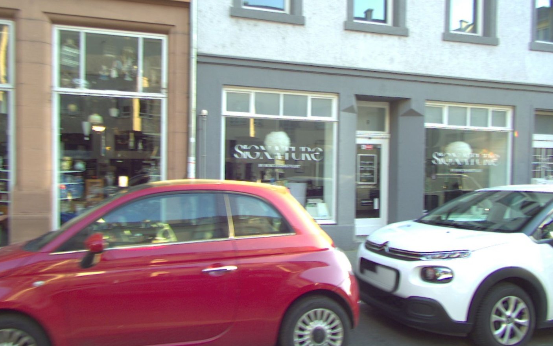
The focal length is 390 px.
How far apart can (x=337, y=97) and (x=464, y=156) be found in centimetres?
340

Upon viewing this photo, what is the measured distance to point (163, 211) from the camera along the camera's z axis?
9.72 ft

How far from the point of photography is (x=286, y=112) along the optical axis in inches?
302

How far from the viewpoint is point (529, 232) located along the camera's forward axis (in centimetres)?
383

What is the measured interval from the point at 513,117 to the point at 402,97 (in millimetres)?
2864

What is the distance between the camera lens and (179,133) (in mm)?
6868

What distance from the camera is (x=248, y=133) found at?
1284 centimetres

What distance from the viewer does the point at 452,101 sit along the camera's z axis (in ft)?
28.5

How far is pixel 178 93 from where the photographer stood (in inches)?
270

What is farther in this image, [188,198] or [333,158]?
[333,158]

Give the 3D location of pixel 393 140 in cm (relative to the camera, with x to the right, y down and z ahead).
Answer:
(252, -67, 882)

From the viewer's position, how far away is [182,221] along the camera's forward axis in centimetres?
306

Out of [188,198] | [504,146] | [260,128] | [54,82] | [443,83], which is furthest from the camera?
[260,128]

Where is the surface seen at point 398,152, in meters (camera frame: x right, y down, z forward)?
(2.59, -0.41, 8.71)

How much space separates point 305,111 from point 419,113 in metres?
2.58

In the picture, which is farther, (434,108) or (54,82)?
(434,108)

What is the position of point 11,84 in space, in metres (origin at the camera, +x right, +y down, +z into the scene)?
(-4.38, -1.40, 6.07)

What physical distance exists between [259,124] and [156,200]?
9.60m

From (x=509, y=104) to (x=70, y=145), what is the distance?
59.4ft

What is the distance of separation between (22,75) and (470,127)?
354 inches

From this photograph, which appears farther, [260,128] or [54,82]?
[260,128]

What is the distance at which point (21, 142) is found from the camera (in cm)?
601

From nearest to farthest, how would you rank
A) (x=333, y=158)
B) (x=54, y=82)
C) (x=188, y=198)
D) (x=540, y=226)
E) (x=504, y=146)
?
1. (x=188, y=198)
2. (x=540, y=226)
3. (x=54, y=82)
4. (x=333, y=158)
5. (x=504, y=146)
